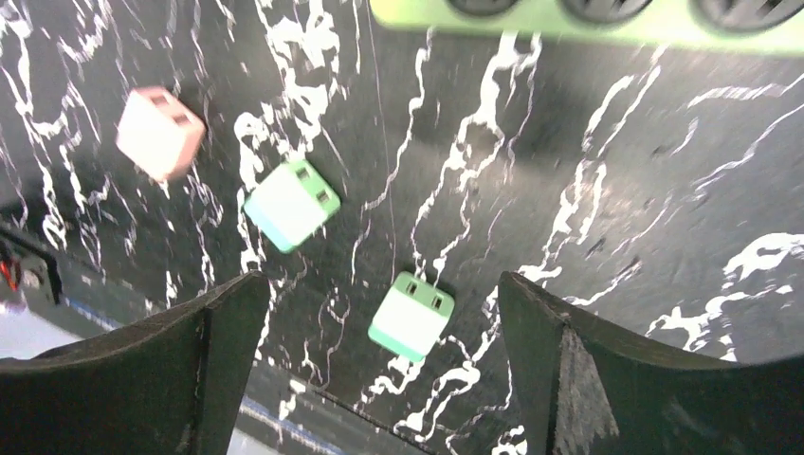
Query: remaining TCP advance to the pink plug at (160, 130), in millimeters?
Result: 129 mm.
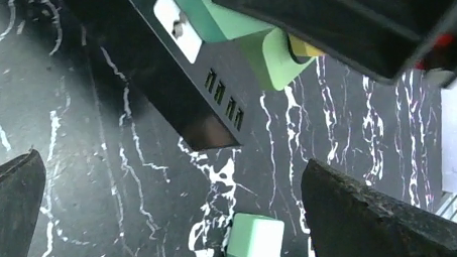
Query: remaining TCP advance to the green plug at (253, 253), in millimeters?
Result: 45 mm.
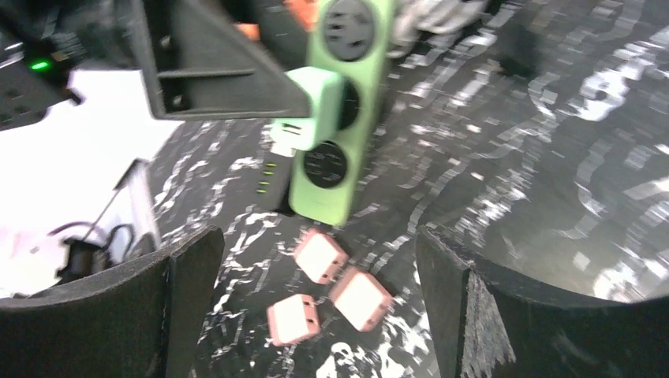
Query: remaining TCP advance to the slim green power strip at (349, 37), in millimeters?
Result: 119 mm.
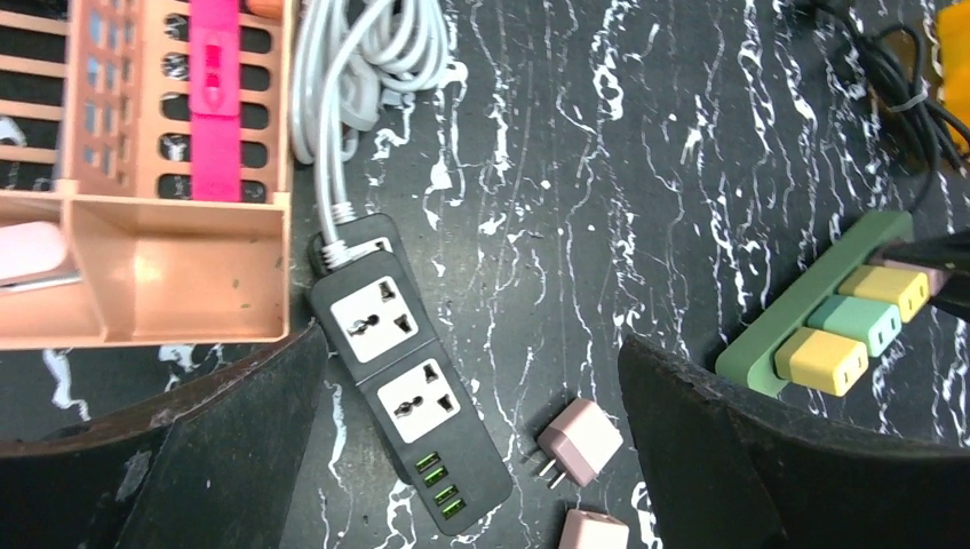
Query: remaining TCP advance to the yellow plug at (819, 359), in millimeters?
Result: 99 mm.
